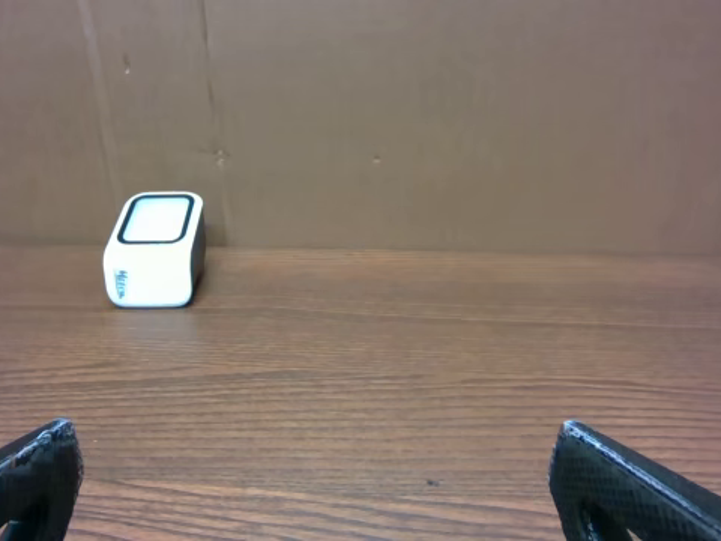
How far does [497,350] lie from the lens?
44.0 centimetres

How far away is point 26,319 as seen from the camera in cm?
46.0

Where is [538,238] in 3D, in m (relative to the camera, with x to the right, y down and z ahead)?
(0.219, -0.041, 0.630)

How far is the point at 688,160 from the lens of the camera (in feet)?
1.937

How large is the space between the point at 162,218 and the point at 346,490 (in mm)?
346

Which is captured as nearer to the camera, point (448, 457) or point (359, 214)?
point (448, 457)

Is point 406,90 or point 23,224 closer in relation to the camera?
point 406,90

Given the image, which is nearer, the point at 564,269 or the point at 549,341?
the point at 549,341

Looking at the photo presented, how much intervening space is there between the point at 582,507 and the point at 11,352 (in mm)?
481

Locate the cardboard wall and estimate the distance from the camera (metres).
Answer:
(437, 105), 0.563 metres

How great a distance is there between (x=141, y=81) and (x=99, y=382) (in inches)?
14.18

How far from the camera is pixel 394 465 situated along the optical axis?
1.050ft

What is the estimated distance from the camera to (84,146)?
0.580 metres

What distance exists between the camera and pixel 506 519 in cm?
29.0

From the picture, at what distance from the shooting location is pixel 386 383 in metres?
0.393

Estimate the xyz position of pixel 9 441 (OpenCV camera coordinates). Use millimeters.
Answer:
(-248, 121, 320)

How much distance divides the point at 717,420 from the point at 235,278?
44.9 cm

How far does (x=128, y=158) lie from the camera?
1.923ft
